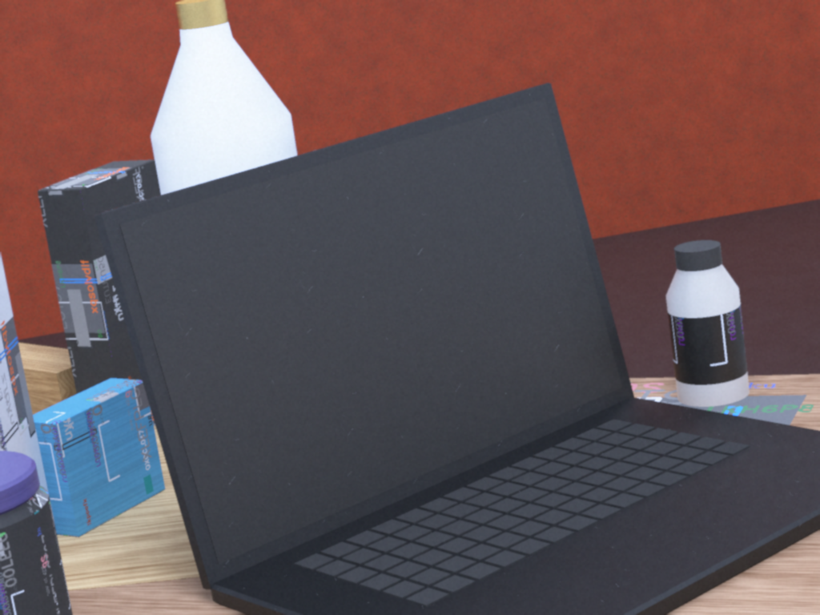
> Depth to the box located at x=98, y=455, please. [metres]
Approx. 1.26m
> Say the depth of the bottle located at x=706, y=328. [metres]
Approx. 1.31m
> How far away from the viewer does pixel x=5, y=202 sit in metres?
Approx. 4.71m
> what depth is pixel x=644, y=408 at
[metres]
Approx. 1.30m
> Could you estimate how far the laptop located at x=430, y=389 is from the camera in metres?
Approx. 1.22m
